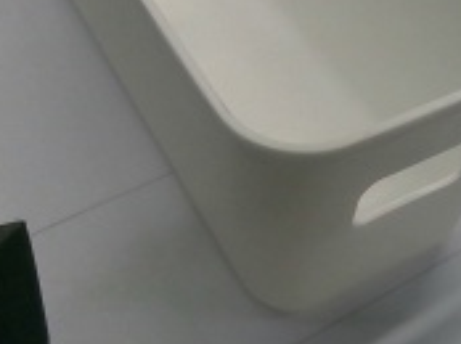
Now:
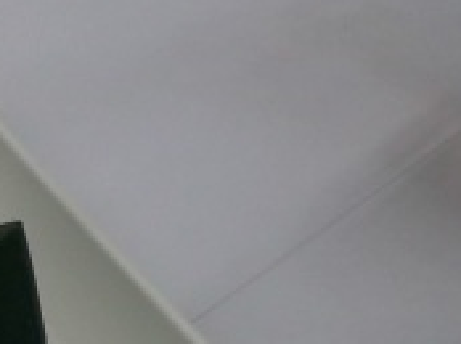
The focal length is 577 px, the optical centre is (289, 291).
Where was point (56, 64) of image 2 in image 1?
out of view
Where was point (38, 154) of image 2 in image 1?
out of view
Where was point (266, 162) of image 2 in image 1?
out of view
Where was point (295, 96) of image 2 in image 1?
out of view
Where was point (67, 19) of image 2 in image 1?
out of view
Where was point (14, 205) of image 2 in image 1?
out of view
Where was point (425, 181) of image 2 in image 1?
out of view
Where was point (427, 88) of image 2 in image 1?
out of view
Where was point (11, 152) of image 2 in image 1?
out of view
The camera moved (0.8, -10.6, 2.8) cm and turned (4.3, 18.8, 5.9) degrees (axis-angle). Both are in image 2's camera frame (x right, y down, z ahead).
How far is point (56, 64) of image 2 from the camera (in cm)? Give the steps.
Same point in image 1: out of view, so can't triangulate
Estimated depth ≈ 33.2 cm
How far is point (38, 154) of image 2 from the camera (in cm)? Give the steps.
Same point in image 1: out of view, so can't triangulate
Estimated depth ≈ 29.1 cm
